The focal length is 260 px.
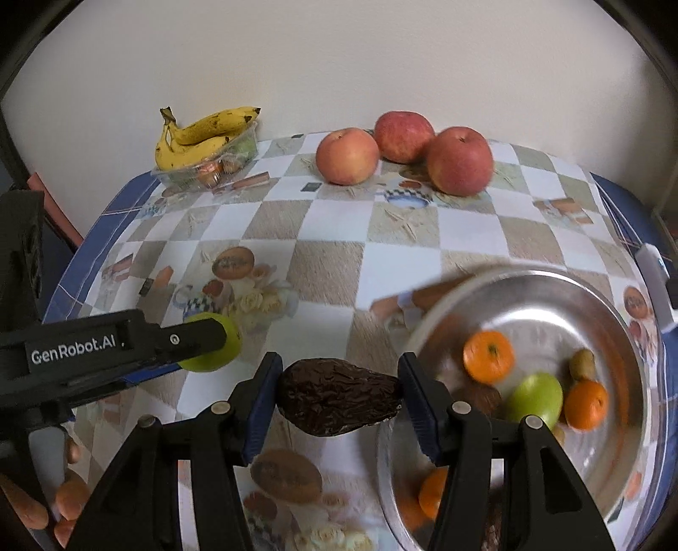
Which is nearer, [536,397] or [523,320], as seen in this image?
[536,397]

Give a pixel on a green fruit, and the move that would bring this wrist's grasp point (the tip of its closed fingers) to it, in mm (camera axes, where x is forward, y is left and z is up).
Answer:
(535, 399), offset (-17, -117, -28)

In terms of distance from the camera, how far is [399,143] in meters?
0.260

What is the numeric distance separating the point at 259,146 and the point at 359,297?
0.352 meters

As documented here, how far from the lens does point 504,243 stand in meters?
0.196

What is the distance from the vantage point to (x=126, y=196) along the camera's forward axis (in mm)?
445

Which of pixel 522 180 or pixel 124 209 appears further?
pixel 124 209

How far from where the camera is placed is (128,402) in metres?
0.180

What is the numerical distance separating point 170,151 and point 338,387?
1.467 ft

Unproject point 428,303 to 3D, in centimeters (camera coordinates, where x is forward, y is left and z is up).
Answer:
(18.7, -6.8, -0.9)

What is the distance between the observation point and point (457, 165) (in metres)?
0.209

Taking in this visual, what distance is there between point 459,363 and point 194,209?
1.182 feet

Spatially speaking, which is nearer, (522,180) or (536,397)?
(536,397)

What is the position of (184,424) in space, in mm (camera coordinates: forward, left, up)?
(67, 51, -44)

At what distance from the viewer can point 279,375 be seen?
4.25 inches

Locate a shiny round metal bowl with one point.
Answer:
(610,314)

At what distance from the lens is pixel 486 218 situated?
0.218 m

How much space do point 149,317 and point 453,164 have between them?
1.153 ft

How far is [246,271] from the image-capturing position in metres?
0.235
